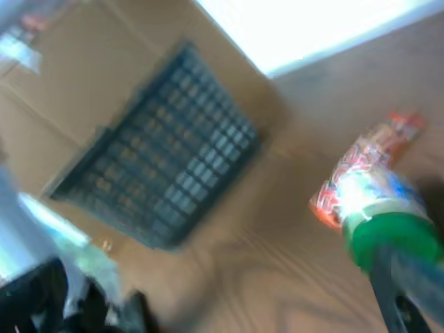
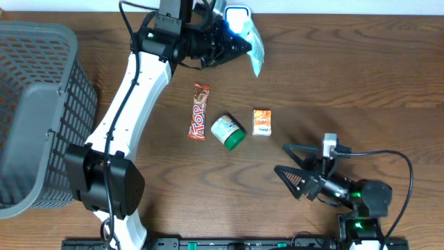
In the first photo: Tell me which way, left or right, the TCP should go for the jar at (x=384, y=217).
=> Right.
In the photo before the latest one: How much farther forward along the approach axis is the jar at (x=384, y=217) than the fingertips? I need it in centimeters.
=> Approximately 12.5 centimeters.
